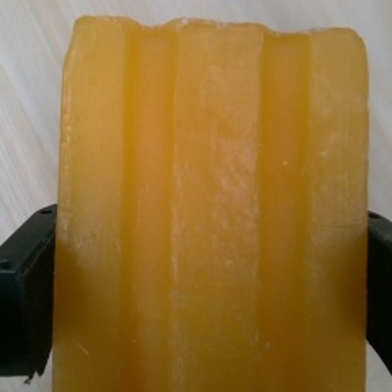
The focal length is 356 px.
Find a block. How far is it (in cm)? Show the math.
Location: (214, 214)
Endpoints: (58, 203), (367, 209)
Apparent size = √((367 − 58)² + (209 − 203)²) = 309 px
Physical size ≈ 6.6 cm
Depth = focal length × physical size / apparent size = 356 × 6.6 / 309 = 7.6 cm
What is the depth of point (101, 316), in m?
0.073
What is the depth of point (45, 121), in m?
0.133
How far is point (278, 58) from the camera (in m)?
0.079
